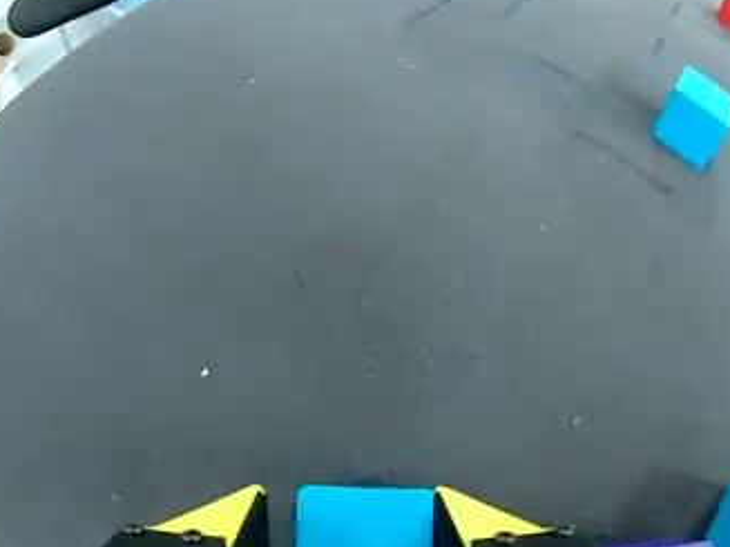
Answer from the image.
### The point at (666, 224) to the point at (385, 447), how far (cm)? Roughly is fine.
I get 14 cm.

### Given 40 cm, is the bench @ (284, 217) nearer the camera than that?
yes

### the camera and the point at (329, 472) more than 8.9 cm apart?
yes

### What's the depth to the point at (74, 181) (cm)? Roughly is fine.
It's roughly 18 cm from the lens.

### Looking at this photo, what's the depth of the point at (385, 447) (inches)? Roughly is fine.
Somewhere near 5 in.

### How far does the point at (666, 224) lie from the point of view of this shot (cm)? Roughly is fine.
The depth is 16 cm.

